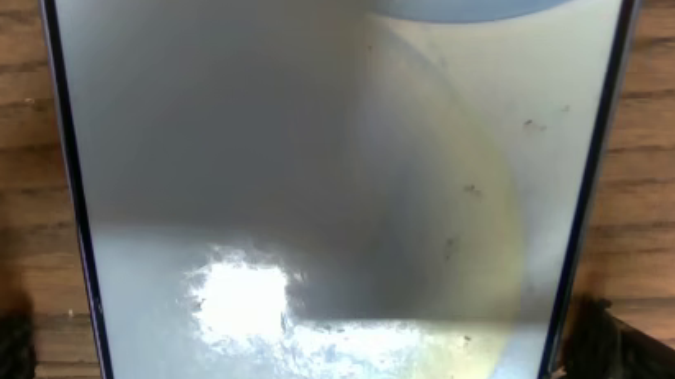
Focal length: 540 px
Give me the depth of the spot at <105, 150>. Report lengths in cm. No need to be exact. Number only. 7
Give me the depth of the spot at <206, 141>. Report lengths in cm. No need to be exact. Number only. 7
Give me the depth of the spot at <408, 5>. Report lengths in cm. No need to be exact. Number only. 7
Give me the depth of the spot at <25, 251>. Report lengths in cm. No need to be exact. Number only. 8
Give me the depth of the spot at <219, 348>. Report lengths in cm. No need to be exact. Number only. 9
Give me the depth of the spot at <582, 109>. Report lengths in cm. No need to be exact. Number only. 7
